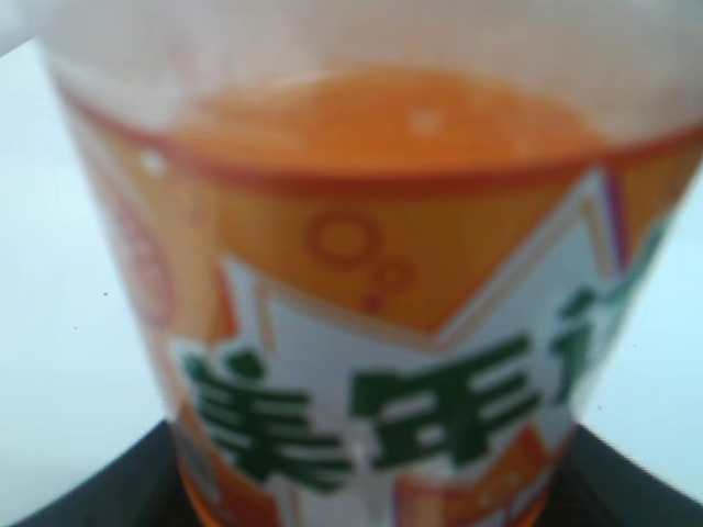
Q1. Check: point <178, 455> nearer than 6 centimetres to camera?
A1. Nope

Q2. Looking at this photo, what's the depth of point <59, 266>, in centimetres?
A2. 24.6 centimetres

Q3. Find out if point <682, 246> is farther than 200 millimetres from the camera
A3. Yep

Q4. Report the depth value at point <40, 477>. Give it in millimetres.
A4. 177 millimetres

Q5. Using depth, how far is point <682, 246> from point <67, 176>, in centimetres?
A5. 31.3 centimetres

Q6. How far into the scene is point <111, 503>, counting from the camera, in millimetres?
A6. 71 millimetres

